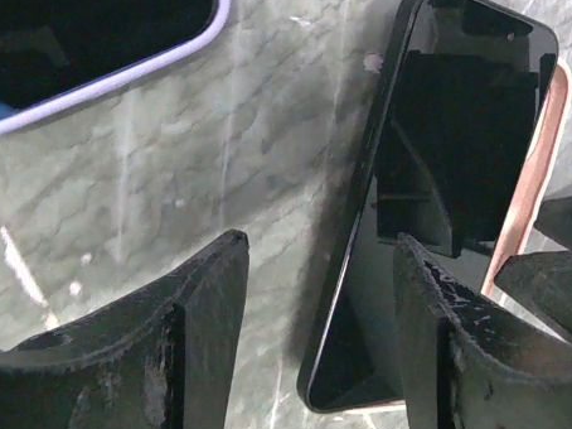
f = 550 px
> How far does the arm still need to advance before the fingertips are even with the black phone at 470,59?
About 0.060 m along the axis.
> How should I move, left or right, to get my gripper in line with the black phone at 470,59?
It's right for the black phone at 470,59.
